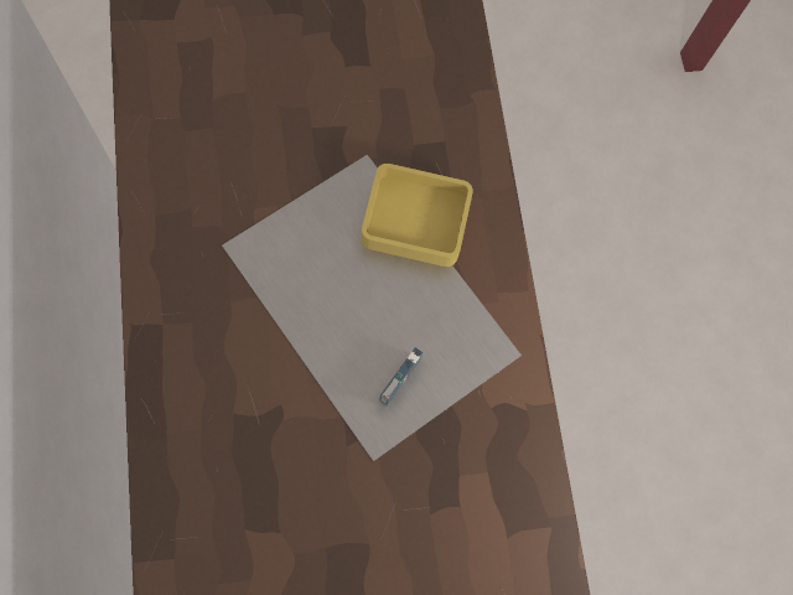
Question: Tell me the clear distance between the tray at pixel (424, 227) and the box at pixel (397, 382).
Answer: roughly 0.129 meters

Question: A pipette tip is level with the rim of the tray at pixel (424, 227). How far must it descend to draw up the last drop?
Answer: roughly 0.029 meters

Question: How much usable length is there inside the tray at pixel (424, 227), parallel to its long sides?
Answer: roughly 0.120 meters

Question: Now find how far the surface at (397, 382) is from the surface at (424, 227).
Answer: roughly 0.227 meters

